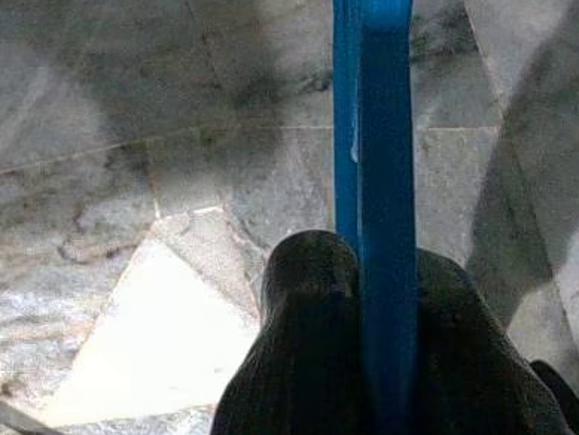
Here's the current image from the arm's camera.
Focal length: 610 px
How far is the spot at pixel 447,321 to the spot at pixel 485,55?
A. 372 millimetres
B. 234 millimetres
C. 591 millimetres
C
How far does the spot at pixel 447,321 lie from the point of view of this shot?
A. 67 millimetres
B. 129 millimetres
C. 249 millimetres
A
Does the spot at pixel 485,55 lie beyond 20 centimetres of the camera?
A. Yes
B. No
A
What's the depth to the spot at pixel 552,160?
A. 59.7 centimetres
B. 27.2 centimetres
A
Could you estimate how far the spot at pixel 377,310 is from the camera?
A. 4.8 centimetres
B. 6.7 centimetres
B
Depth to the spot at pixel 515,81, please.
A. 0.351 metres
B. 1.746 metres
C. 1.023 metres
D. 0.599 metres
D
